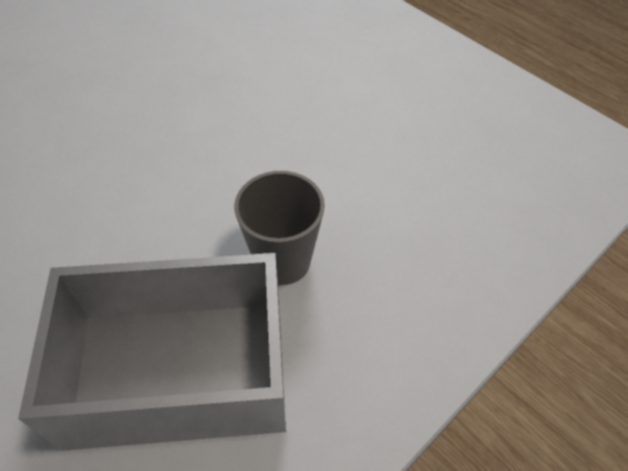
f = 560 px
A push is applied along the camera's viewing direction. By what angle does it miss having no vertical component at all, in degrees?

55

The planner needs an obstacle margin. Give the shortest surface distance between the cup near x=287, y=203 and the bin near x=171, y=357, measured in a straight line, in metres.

0.006

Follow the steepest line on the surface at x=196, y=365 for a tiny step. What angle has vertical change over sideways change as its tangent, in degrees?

0

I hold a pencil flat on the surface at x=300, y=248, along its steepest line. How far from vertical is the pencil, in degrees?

8

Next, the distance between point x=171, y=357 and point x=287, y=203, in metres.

0.147

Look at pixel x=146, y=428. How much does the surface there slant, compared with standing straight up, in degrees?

0

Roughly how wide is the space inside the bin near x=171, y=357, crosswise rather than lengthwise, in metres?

0.089

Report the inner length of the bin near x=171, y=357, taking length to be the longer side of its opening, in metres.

0.139

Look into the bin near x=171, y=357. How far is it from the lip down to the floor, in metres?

0.064

